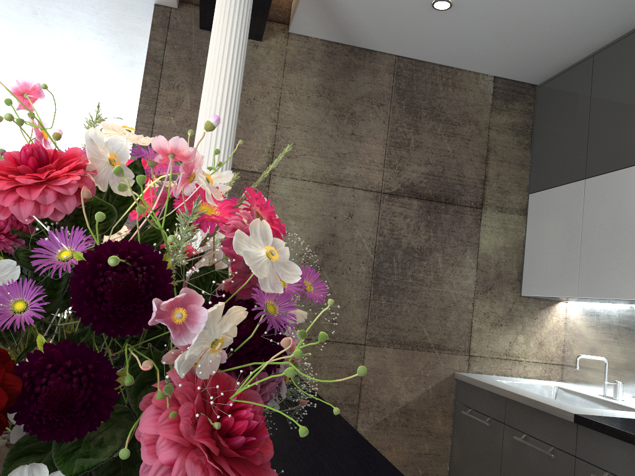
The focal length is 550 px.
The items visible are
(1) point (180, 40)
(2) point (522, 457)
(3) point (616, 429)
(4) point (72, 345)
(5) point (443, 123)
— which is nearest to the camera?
(4) point (72, 345)

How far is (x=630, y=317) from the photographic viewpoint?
3.30m

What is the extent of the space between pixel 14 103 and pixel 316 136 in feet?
13.6

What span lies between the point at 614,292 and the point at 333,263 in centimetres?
162

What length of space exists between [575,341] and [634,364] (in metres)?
0.54

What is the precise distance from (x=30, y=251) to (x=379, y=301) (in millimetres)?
3260

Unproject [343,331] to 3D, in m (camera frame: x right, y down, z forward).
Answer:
(0.17, 0.60, 3.54)

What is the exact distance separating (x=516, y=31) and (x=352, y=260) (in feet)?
5.61

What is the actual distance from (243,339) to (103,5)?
368 cm

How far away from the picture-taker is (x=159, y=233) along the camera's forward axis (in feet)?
1.69

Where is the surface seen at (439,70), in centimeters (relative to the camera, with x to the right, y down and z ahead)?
(85, -117, 383)

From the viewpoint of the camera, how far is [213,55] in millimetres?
2266

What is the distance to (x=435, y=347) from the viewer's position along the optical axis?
366 centimetres

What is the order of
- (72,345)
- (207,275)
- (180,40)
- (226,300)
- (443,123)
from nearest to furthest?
1. (72,345)
2. (226,300)
3. (207,275)
4. (180,40)
5. (443,123)

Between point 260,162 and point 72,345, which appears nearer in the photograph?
point 72,345

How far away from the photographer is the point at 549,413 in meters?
2.70

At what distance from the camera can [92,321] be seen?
40 cm

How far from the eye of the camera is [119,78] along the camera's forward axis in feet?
15.9

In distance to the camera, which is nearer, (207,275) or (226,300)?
(226,300)

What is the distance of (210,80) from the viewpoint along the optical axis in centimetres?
225

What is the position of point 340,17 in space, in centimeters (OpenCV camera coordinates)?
(14, -135, 336)

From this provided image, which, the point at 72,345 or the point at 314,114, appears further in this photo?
the point at 314,114

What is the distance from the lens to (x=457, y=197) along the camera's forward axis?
12.4ft
